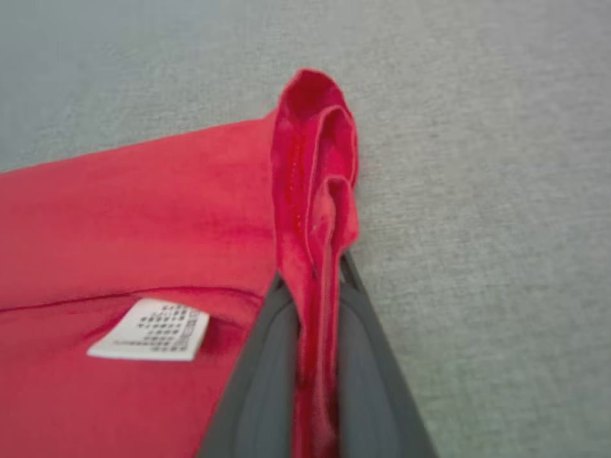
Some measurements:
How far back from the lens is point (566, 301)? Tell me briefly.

The z-distance from the camera to point (566, 301) is 0.092 m.

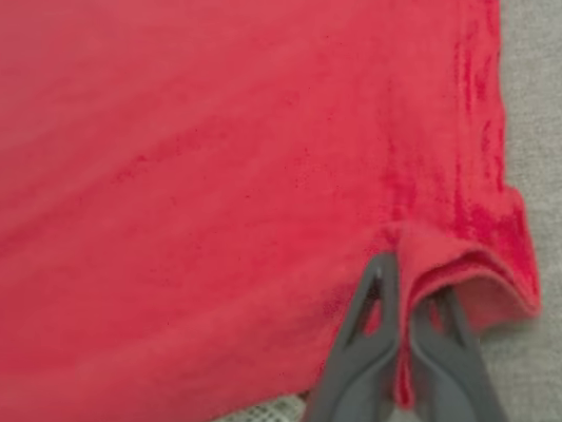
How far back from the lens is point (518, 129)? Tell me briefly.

The z-distance from the camera to point (518, 129) is 0.158 m.

